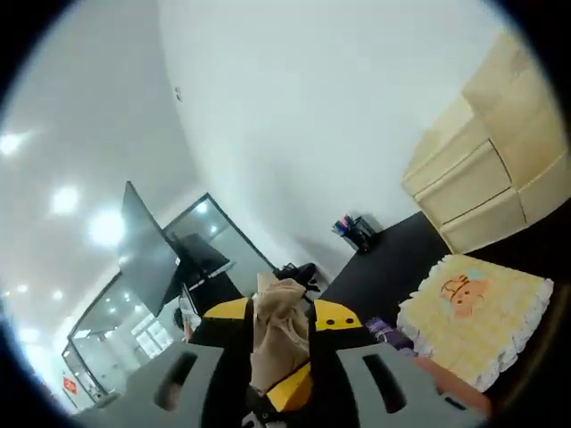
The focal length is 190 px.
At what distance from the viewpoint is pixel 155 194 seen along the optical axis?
73.01 inches

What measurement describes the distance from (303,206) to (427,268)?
669 mm

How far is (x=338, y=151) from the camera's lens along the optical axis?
1.666ft

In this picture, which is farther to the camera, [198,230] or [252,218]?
[198,230]

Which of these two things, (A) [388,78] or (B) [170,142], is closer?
(A) [388,78]

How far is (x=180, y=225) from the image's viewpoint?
7.716 ft

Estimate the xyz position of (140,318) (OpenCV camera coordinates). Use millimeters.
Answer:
(-2041, 1513, 1804)

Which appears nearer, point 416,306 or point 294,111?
point 416,306

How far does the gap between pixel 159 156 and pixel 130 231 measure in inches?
53.58

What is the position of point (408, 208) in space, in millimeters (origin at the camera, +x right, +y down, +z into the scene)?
(346, -14, 440)

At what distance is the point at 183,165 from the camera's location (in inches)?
75.95

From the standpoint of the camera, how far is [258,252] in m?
2.37

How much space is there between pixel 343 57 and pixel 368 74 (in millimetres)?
70

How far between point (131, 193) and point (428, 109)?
83.6cm

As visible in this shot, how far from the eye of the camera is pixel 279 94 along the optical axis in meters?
0.51

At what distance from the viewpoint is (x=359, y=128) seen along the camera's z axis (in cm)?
40.9

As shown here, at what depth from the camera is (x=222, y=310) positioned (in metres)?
0.09

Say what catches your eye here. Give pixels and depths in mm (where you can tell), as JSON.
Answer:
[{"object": "dark monitor", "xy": [147, 259], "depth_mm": 534}, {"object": "black table", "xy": [393, 276], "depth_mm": 307}, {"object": "dark pen holder", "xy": [357, 234], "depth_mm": 556}, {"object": "yellow fringed cloth", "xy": [473, 308]}]
